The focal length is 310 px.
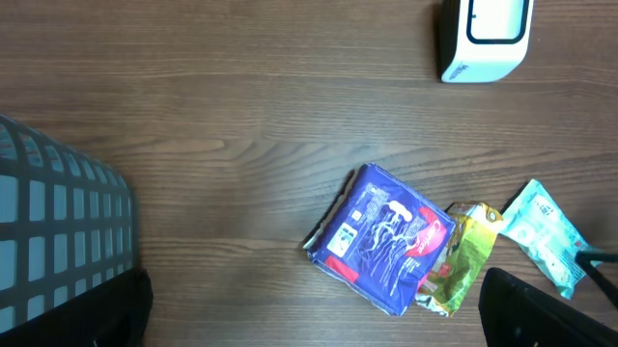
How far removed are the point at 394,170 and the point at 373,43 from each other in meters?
0.18

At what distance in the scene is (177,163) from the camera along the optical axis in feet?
1.30

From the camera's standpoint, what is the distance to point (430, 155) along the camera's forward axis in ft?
1.37

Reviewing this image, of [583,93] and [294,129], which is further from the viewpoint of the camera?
[583,93]

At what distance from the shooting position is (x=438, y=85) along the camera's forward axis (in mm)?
429

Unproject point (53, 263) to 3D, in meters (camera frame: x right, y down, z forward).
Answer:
(-0.174, 0.060, 0.209)

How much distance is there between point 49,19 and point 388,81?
0.45 meters

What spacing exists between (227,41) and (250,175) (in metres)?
0.18

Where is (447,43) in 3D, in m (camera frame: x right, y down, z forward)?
(0.176, -0.170, 0.402)

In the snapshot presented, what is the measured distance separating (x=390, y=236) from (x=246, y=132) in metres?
0.22

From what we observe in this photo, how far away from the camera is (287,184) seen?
40.0cm

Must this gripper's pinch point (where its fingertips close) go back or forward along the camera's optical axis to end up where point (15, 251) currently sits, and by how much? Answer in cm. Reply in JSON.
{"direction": "forward", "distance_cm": 8.2}

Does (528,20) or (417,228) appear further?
(528,20)

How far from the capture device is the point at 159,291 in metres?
0.38

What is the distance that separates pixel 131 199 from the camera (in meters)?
0.36

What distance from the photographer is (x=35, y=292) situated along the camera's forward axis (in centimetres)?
19.0

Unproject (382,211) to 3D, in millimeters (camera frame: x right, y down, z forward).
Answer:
(79, 40, 344)

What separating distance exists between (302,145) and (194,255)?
7.59 inches

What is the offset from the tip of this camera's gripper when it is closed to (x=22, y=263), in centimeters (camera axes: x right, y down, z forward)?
(-16.8, 1.8, 8.7)

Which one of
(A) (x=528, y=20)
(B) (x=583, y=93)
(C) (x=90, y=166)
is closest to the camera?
(C) (x=90, y=166)

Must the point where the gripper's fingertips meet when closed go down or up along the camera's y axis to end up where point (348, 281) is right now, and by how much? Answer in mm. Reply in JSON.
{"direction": "down", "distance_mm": 82}

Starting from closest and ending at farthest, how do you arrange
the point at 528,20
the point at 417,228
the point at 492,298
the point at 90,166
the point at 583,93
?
the point at 492,298 < the point at 90,166 < the point at 417,228 < the point at 528,20 < the point at 583,93

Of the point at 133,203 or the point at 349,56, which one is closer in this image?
the point at 133,203

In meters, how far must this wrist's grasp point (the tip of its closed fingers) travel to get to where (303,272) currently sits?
0.31

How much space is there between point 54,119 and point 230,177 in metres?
0.23

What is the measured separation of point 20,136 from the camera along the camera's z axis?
0.20 meters

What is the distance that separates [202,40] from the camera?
415mm
